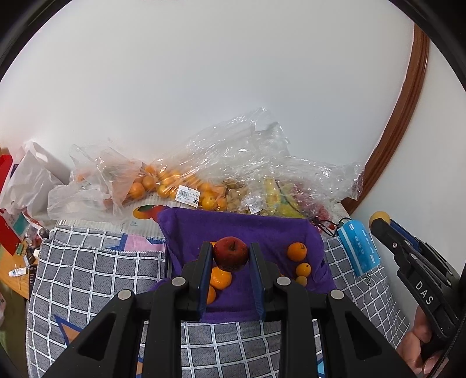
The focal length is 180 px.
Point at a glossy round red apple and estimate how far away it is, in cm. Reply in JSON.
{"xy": [230, 249], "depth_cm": 11.0}
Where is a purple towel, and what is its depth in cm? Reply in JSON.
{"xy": [185, 227], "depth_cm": 34.5}
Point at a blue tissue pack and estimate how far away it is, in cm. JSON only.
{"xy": [356, 240], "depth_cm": 38.3}
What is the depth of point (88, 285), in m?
0.209
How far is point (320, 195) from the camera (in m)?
0.397
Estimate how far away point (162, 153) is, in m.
0.420
